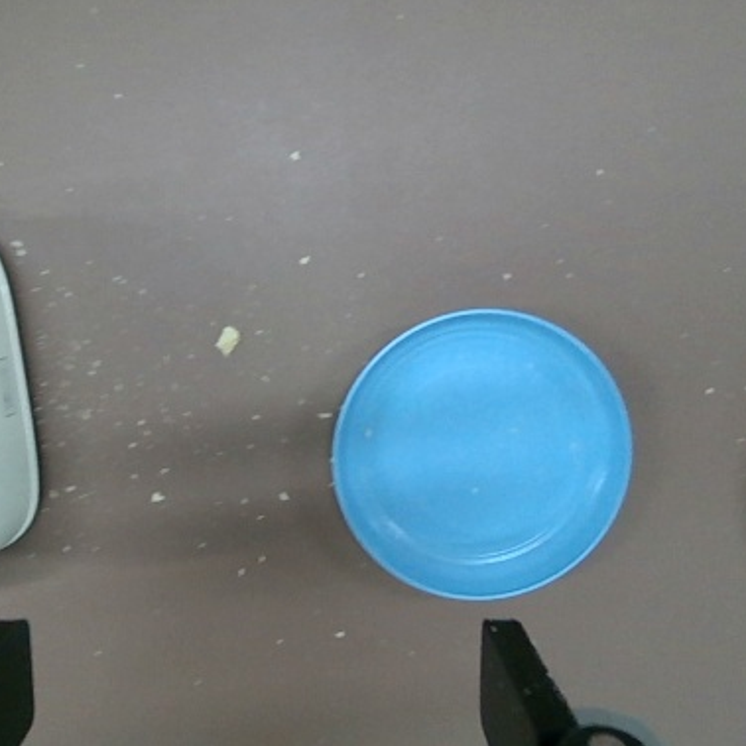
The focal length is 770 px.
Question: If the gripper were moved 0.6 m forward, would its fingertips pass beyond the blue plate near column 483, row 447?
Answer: Yes.

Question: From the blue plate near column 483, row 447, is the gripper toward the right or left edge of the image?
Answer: left

